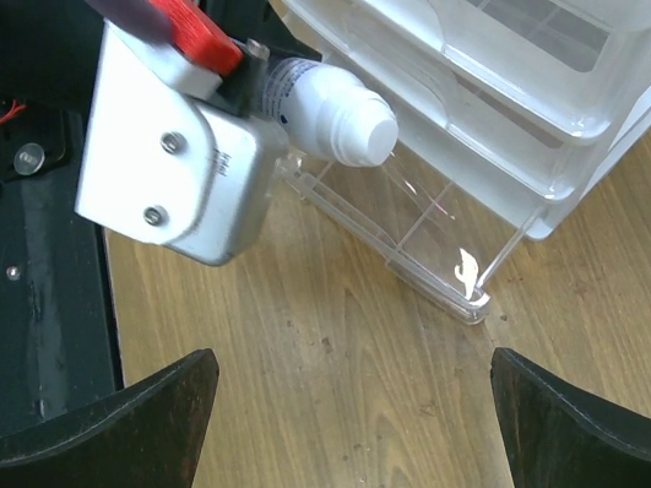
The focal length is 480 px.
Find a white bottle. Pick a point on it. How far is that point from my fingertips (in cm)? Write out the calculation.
Where the fingertips would meet: pixel (351, 360), depth ≈ 14.9 cm
White bottle: pixel (336, 119), depth ≈ 20.4 cm
Forward = object depth − fingertip depth = 20.4 − 14.9 = 5.5 cm
Right of the fingertips ≈ -0.9 cm
Down from the fingertips ≈ -9.5 cm
Total distance = √(forward² + right² + down²) = √(5.5² + (-0.9)² + (-9.5)²) = 11.0 cm
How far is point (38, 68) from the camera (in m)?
0.158
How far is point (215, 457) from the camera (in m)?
0.338
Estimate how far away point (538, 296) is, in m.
0.320
